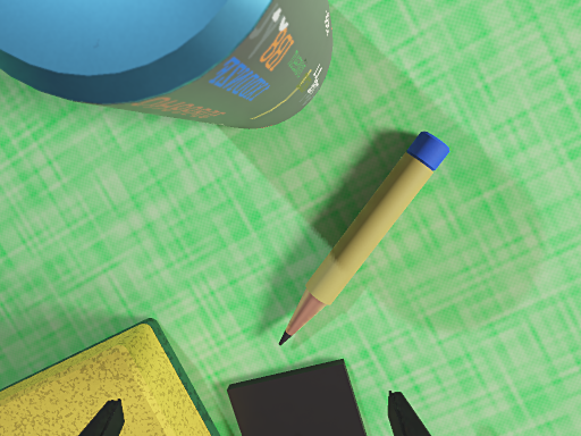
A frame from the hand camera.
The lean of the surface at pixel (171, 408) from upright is 0°.
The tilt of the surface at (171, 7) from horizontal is 0°.
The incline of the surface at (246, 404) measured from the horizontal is 0°.
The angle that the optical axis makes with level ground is 78°.
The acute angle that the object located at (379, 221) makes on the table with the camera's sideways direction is 55°.
